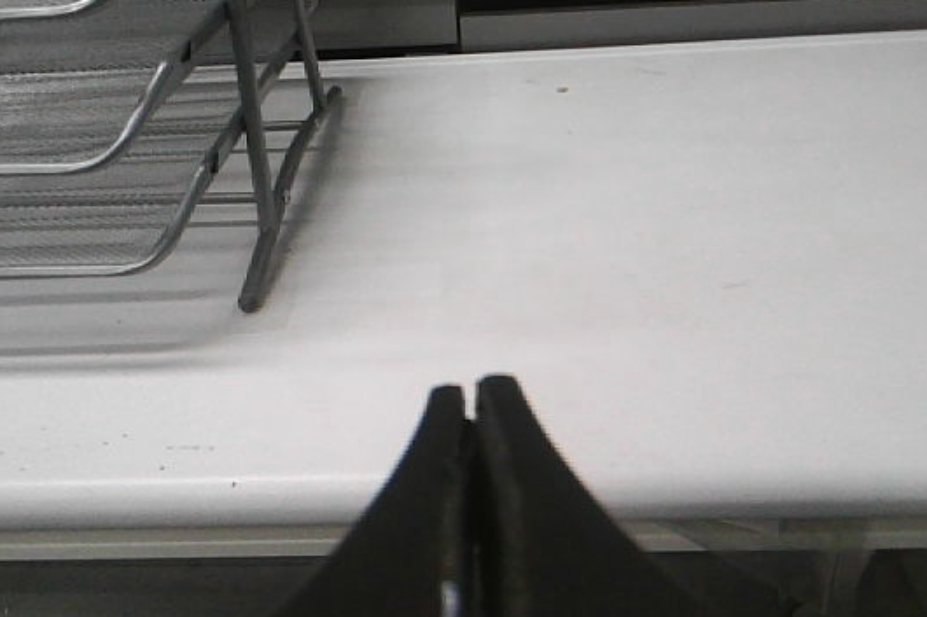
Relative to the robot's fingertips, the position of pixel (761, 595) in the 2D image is lower.
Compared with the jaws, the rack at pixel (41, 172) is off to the left.
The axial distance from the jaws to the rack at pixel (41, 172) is 9.8 in.
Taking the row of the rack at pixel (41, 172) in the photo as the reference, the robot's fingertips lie below it.
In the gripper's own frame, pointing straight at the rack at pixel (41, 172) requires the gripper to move down.
